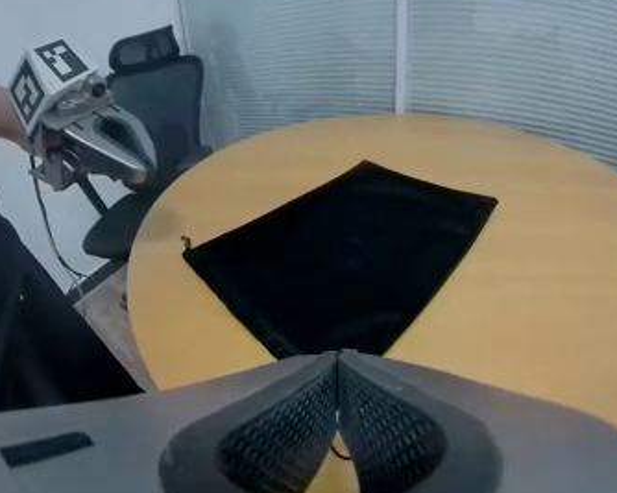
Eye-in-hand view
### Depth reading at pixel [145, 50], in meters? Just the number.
0.988

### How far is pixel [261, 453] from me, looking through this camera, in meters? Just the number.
0.069

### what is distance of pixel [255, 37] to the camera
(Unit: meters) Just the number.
0.983

